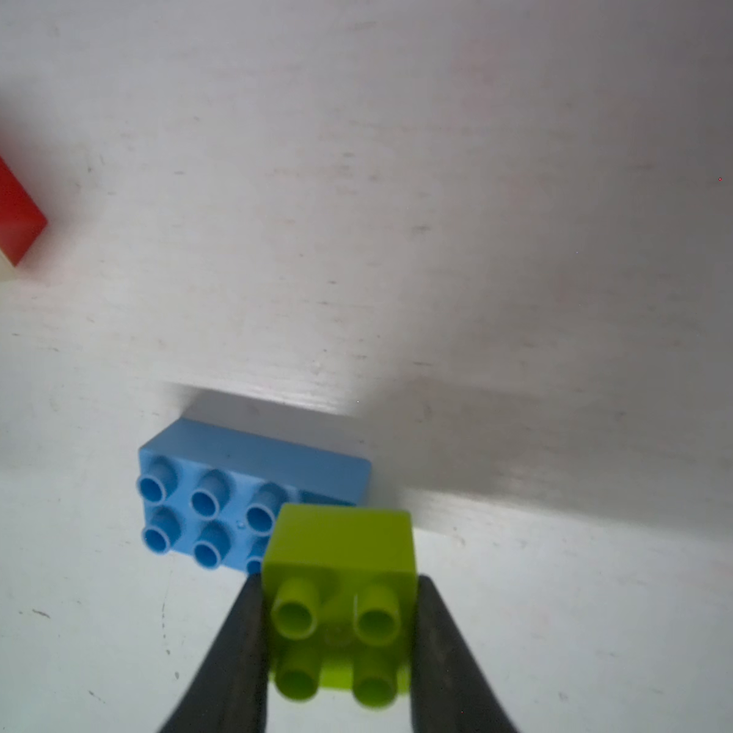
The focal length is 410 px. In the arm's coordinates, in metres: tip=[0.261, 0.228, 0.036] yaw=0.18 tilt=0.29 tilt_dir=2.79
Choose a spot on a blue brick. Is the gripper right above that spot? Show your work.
Blue brick: pixel (241, 463)
Going straight down, the gripper lands at: (336, 599)
Error right in the picture ≈ -0.031 m
Error up in the picture ≈ 0.020 m
Picture right, in the arm's axes = (cos(yaw), sin(yaw)) = (cos(0.18), sin(0.18)) = (0.984, 0.179)
Picture up, in the arm's axes = (-sin(yaw), cos(yaw)) = (-0.179, 0.984)
Move = error right * picture right + error up * picture up = -0.031 * (0.984, 0.179) + 0.020 * (-0.179, 0.984) = (-0.034, 0.014) m
New position = tip + move = (0.261, 0.228) + (-0.034, 0.014) = (0.227, 0.242) m
Distance to move = sqrt((-0.034)^2 + 0.014^2) = 0.037 m
Lined up (within 0.02 m)? 0.037 >= 0.02, so no
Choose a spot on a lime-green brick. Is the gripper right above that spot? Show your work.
Lime-green brick: pixel (340, 547)
Going straight down, the gripper lands at: (336, 599)
Error right in the picture ≈ 0.002 m
Error up in the picture ≈ 0.017 m
Picture right, in the arm's axes = (cos(yaw), sin(yaw)) = (cos(0.18), sin(0.18)) = (0.984, 0.179)
Picture up, in the arm's axes = (-sin(yaw), cos(yaw)) = (-0.179, 0.984)
Move = error right * picture right + error up * picture up = 0.002 * (0.984, 0.179) + 0.017 * (-0.179, 0.984) = (-0.001, 0.017) m
New position = tip + move = (0.261, 0.228) + (-0.001, 0.017) = (0.260, 0.245) m
Distance to move = sqrt((-0.001)^2 + 0.017^2) = 0.017 m
Lined up (within 0.02 m)? 0.017 < 0.02, so yes
